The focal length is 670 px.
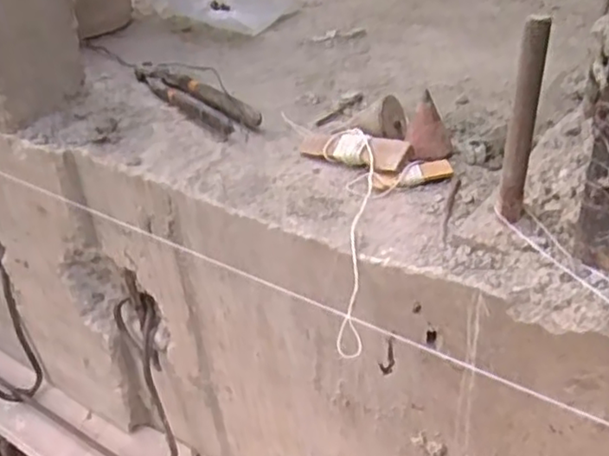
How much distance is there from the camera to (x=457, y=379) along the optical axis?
46.3 centimetres

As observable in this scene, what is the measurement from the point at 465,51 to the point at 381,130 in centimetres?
27.4

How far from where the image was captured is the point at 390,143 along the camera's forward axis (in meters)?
0.54

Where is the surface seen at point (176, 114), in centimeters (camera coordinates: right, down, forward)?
(-12.7, -11.3, 66.9)

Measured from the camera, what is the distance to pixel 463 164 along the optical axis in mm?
551

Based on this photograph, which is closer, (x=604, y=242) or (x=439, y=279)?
(x=604, y=242)

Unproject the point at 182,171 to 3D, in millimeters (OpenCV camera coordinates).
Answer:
(-103, -48, 569)

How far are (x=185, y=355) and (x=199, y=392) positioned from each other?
0.167 feet

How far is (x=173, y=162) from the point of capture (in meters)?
0.58

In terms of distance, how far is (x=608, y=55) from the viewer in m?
0.33

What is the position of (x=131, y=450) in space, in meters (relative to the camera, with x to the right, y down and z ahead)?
(-0.207, 0.267, 0.811)

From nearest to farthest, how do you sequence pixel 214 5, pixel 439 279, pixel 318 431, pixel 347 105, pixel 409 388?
pixel 439 279
pixel 409 388
pixel 318 431
pixel 347 105
pixel 214 5

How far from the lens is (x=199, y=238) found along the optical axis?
1.848 feet

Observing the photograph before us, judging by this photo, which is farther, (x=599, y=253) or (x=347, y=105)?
(x=347, y=105)

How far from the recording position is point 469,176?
53.5cm

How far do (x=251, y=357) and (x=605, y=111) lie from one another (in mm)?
375

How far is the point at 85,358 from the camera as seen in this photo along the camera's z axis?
0.80 meters

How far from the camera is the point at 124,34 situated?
0.91 m

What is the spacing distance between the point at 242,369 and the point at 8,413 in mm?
441

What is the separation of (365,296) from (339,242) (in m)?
0.04

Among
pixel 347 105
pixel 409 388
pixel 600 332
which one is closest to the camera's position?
pixel 600 332

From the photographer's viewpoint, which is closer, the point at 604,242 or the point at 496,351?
the point at 604,242

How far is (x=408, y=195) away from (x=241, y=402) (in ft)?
0.94
